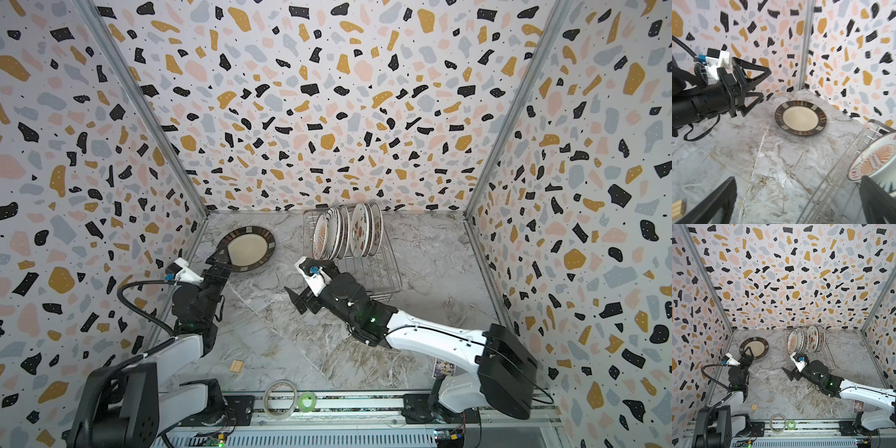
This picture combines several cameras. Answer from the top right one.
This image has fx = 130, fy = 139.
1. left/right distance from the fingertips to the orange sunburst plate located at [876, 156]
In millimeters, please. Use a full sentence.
The sideways correction needed to align the end effector with the orange sunburst plate located at [876, 156] is 215 millimeters right.
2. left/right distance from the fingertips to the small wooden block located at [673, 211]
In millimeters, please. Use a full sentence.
The sideways correction needed to align the end effector with the small wooden block located at [673, 211] is 266 millimeters left.
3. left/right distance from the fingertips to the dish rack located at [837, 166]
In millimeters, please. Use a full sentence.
The sideways correction needed to align the end effector with the dish rack located at [837, 166] is 128 millimeters right.
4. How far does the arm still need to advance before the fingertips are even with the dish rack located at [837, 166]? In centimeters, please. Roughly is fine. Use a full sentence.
Along the gripper's pointing direction, the dish rack located at [837, 166] lies ahead of the fingertips by 22 centimeters.
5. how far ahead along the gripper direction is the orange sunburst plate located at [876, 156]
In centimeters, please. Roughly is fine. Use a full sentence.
Only counting the approach direction, the orange sunburst plate located at [876, 156] is forward of the fingertip plane by 19 centimeters.
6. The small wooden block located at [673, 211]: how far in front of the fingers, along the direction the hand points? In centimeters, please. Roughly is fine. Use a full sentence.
Looking down the gripper's axis, the fingertips are behind the small wooden block located at [673, 211] by 9 centimeters.
